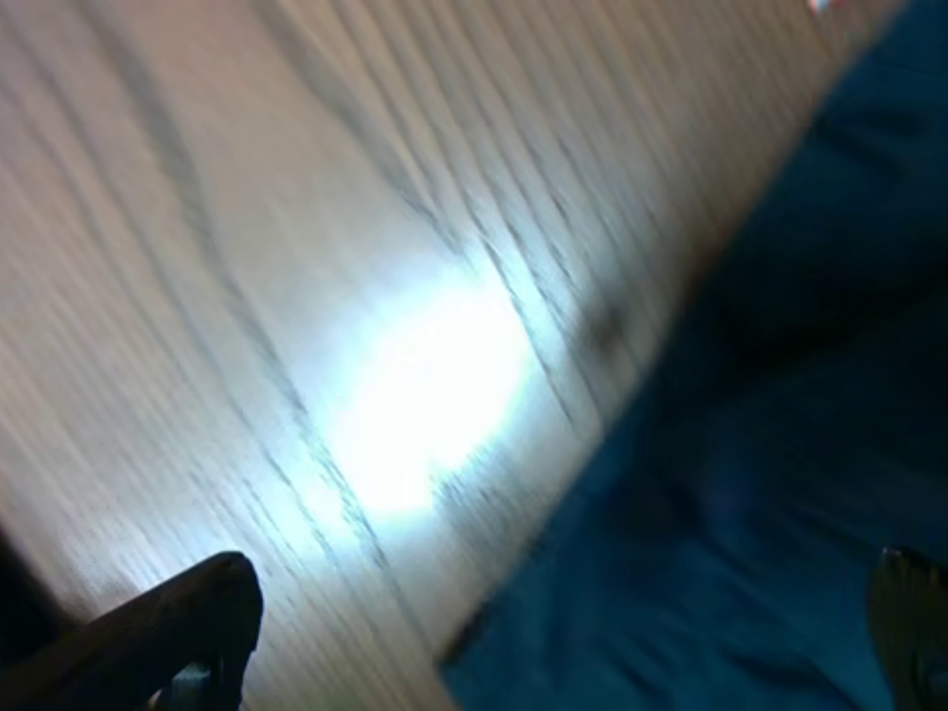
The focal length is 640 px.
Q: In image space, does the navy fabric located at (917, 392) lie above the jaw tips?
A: Yes
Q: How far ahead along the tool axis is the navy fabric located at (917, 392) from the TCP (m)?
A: About 0.061 metres
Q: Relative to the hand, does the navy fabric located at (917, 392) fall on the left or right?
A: Right
